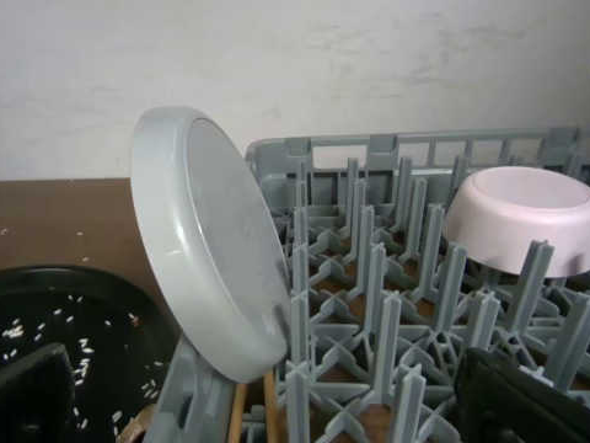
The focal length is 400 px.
Q1. Right or left: which way to slide the gripper toward the white-pink bowl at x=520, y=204?
Options: left | right
A1. right

Q2. How far must the end effector move forward until its tips are level with the white-pink bowl?
Options: 0.208 metres | 0.095 metres
A2. 0.208 metres

Q3. Fingertips to the dishwasher rack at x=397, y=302, what's the distance?
Options: 0.415 metres | 0.155 metres | 0.254 metres
A3. 0.155 metres

